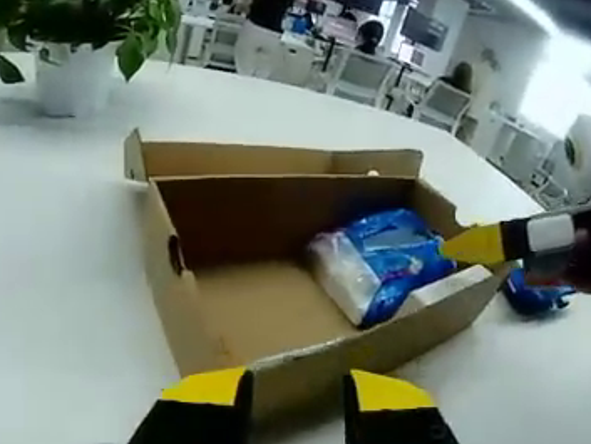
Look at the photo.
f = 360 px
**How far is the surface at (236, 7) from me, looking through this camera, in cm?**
248.0 cm

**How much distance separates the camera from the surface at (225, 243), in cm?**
29.7 cm

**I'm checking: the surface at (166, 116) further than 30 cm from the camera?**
Yep

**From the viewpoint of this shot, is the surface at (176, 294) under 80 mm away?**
Nope

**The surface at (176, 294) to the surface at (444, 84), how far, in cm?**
305.8 cm

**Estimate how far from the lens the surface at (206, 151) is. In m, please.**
0.398 m

